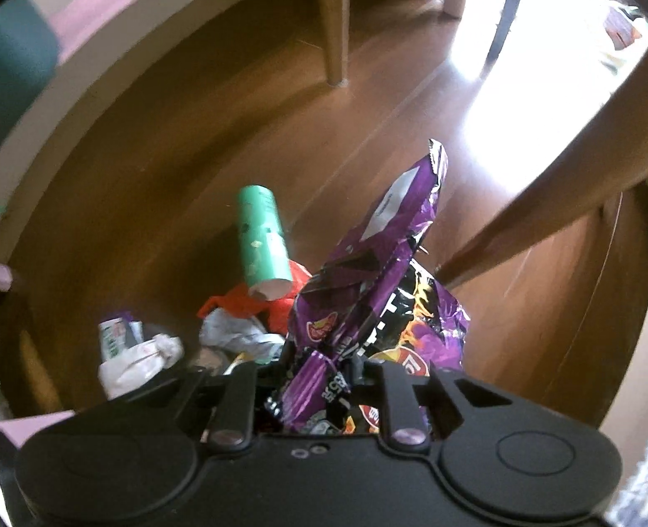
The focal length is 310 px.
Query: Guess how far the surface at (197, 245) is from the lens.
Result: The surface at (197, 245) has a depth from the camera of 42.4 centimeters.
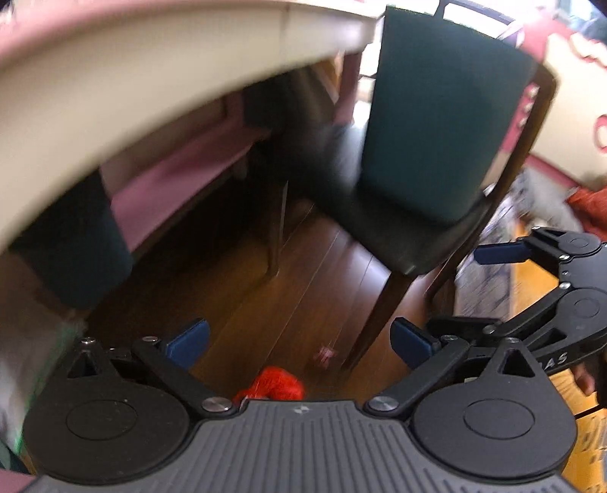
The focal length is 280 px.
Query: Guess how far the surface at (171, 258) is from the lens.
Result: The surface at (171, 258) has a depth from the camera of 88.1 centimeters.
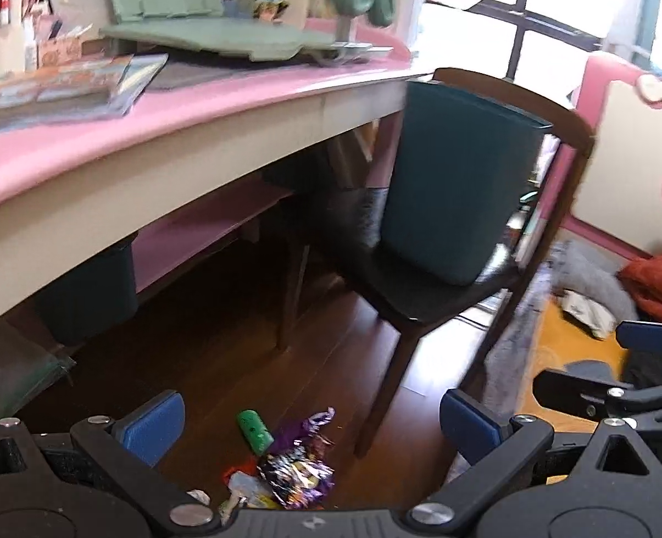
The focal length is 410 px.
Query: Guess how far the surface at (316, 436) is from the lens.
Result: The surface at (316, 436) has a depth from the camera of 85.3 centimeters.
